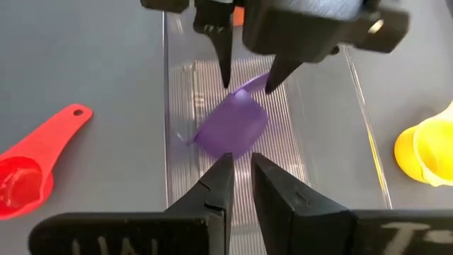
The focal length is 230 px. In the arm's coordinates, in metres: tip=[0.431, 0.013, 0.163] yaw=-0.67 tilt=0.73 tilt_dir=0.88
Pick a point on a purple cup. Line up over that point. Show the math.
Purple cup: at (231, 128)
Where the gripper would land: (232, 194)
Error right in the picture ≈ -0.003 m
Error up in the picture ≈ 0.057 m
Picture right, in the arm's axes = (cos(yaw), sin(yaw)) = (cos(-0.67), sin(-0.67)) = (0.784, -0.621)
Picture up, in the arm's axes = (-sin(yaw), cos(yaw)) = (0.621, 0.784)
Move = error right × picture right + error up × picture up = -0.003 × (0.784, -0.621) + 0.057 × (0.621, 0.784) = (0.033, 0.047) m
New position = tip + move = (0.431, 0.013) + (0.033, 0.047) = (0.464, 0.060) m
Distance to move = √(0.033² + 0.047²) = 0.057 m
Lined up before the move (within 0.02 m)? 0.057 ≥ 0.02, so no
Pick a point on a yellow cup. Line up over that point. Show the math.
Yellow cup: at (423, 144)
Where the gripper would land: (232, 194)
Error right in the picture ≈ 0.227 m
Error up in the picture ≈ 0.057 m
Picture right, in the arm's axes = (cos(yaw), sin(yaw)) = (cos(-0.67), sin(-0.67)) = (0.784, -0.621)
Picture up, in the arm's axes = (-sin(yaw), cos(yaw)) = (0.621, 0.784)
Move = error right × picture right + error up × picture up = 0.227 × (0.784, -0.621) + 0.057 × (0.621, 0.784) = (0.213, -0.096) m
New position = tip + move = (0.431, 0.013) + (0.213, -0.096) = (0.644, -0.083) m
Distance to move = √(0.213² + (-0.096)²) = 0.234 m
Lined up before the move (within 0.02 m)? 0.234 ≥ 0.02, so no
